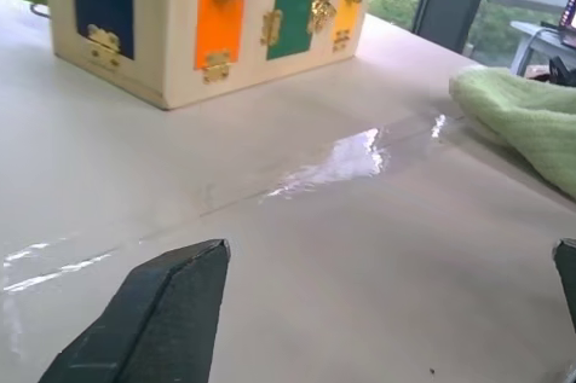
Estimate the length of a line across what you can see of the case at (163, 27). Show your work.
Real size ≈ 28.1 cm
Opposite edges: (52, 27), (361, 27)
Size in the image = 361 - 52 = 309 px
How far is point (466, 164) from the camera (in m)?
0.384
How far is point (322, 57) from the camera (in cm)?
47.2
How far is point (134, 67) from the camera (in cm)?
32.5
